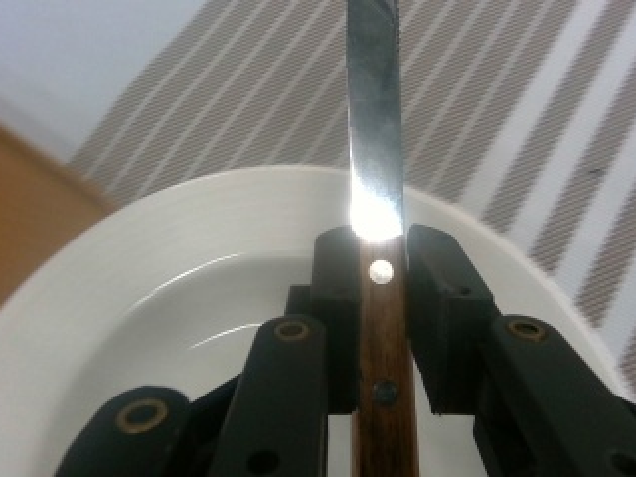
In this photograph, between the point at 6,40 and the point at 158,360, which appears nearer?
the point at 158,360

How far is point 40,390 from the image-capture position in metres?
0.138

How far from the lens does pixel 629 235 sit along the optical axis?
0.161 meters

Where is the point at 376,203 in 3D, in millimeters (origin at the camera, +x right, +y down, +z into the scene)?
(13, -8, 95)

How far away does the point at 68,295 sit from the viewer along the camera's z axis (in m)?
0.141

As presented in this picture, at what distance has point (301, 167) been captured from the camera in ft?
0.459

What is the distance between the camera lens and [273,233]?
5.56 inches

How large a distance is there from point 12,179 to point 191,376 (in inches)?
4.61

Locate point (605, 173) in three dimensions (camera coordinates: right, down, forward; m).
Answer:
(0.117, -0.026, 0.168)

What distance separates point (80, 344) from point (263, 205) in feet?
0.238

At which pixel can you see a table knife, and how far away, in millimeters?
(374, 120), 96 millimeters

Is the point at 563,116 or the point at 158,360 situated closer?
the point at 158,360

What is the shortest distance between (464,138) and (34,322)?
17.0 cm

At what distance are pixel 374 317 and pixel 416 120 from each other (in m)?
0.121

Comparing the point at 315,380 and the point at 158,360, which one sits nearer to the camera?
the point at 315,380

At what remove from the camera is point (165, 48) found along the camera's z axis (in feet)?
0.678

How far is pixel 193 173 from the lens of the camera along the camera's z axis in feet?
0.613

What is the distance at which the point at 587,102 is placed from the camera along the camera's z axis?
178 millimetres
